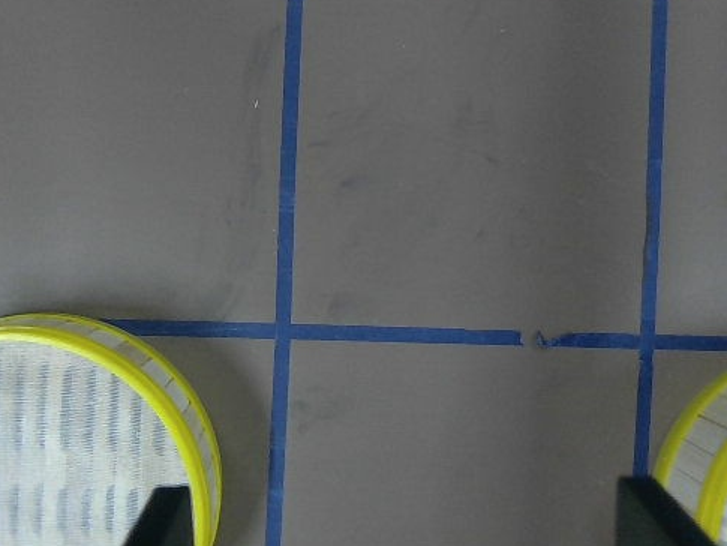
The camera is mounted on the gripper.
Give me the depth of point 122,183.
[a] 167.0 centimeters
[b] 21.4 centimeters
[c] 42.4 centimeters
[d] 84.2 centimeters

c

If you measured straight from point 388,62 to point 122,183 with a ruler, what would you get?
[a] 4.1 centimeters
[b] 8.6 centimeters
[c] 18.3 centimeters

c

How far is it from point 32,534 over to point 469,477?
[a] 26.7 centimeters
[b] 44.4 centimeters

a

